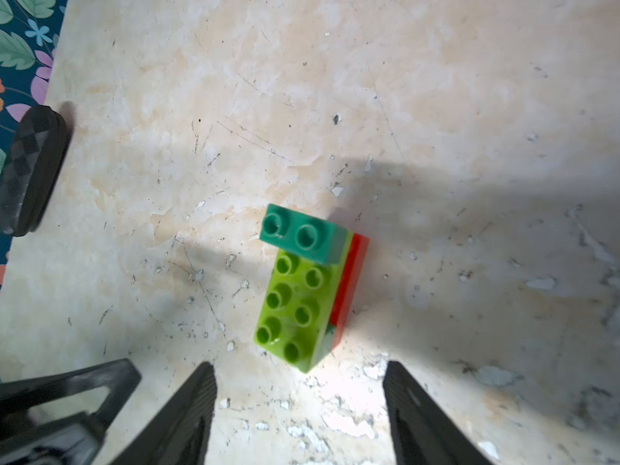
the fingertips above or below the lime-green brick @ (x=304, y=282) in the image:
below
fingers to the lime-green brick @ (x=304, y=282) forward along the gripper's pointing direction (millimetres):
29
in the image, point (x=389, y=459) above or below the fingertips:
below
